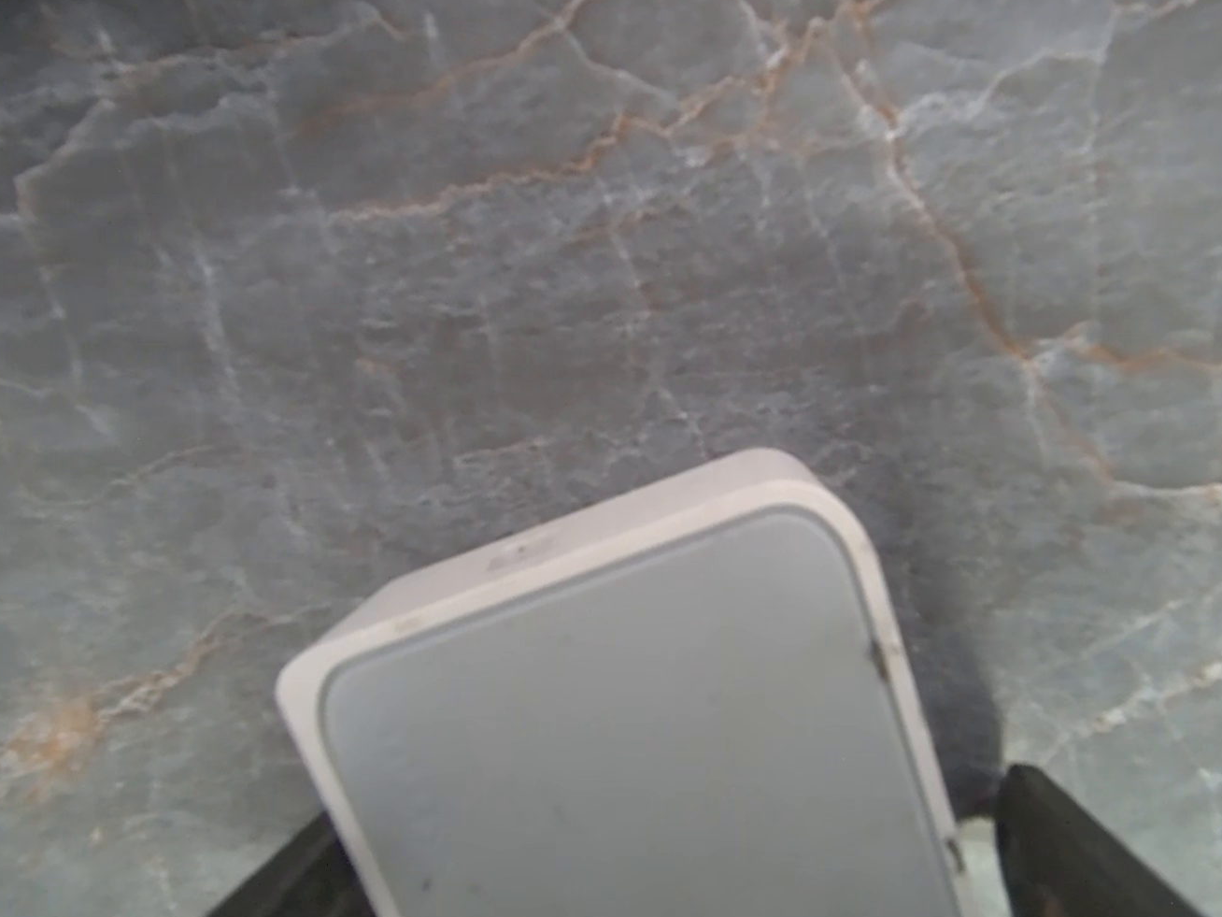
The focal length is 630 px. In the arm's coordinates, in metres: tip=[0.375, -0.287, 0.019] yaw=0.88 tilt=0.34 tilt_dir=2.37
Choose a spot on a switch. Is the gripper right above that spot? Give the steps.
Switch: at (632, 736)
Where the gripper would land: (681, 815)
Gap right in the image ≈ -0.006 m
Gap up in the image ≈ 0.023 m
Image right, in the arm's axes = (cos(yaw), sin(yaw)) = (cos(0.88), sin(0.88)) = (0.637, 0.771)
Image up, in the arm's axes = (-sin(yaw), cos(yaw)) = (-0.771, 0.637)
Move = gap right × image right + gap up × image up = -0.006 × (0.637, 0.771) + 0.023 × (-0.771, 0.637) = (-0.022, 0.010) m
Goal = tip + move = (0.375, -0.287) + (-0.022, 0.010) = (0.353, -0.277) m
Distance to move = √((-0.022)² + 0.010²) = 0.024 m
Lined up (within 0.02 m)? 0.024 ≥ 0.02, so no
